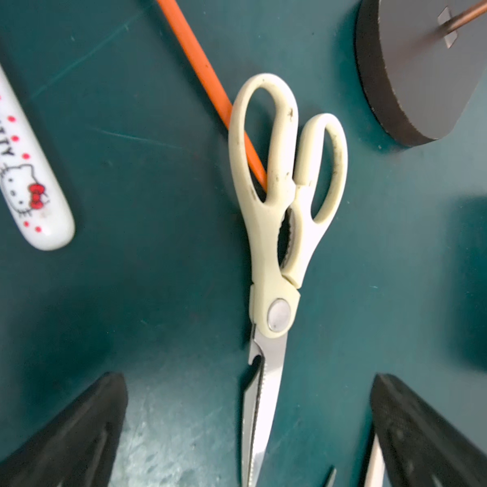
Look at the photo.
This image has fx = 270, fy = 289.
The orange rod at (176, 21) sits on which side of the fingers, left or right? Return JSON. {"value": "left"}
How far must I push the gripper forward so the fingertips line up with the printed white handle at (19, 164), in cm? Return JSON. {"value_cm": 2.3}
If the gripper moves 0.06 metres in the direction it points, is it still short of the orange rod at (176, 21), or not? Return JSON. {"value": true}
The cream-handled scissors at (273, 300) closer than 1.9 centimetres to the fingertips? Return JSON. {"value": false}
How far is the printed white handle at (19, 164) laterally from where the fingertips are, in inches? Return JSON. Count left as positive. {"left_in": 2.8}
